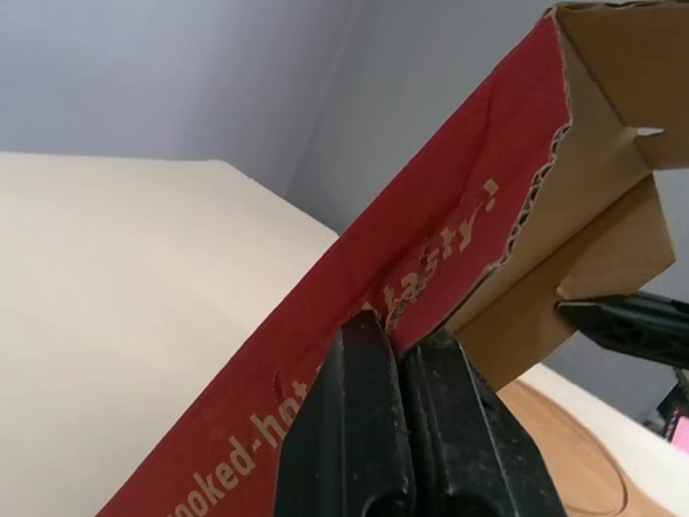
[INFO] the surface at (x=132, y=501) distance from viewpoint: 13.7cm
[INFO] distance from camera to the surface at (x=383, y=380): 6.7cm
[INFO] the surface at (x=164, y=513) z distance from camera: 13.0cm
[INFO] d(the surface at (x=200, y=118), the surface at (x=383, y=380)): 84.1cm
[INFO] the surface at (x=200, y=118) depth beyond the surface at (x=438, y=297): 76.1cm
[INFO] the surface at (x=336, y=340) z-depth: 7.9cm
